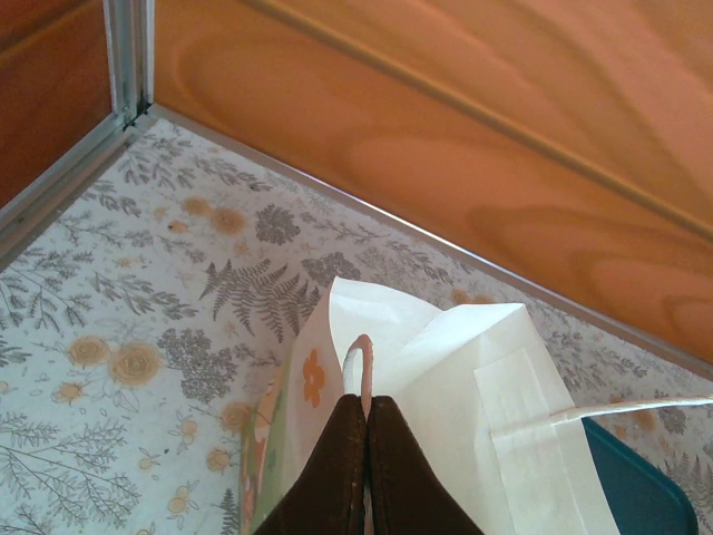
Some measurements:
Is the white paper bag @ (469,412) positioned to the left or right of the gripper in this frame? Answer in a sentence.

Relative to the end effector, the white paper bag @ (469,412) falls on the right.

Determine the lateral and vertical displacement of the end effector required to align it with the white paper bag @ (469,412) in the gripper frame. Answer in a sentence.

The sideways and vertical offset from the gripper's axis to the white paper bag @ (469,412) is 5.9 cm to the right and 10.5 cm down.

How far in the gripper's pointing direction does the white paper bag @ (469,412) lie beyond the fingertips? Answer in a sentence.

The approach-axis offset between the TCP and the white paper bag @ (469,412) is 10.6 cm.

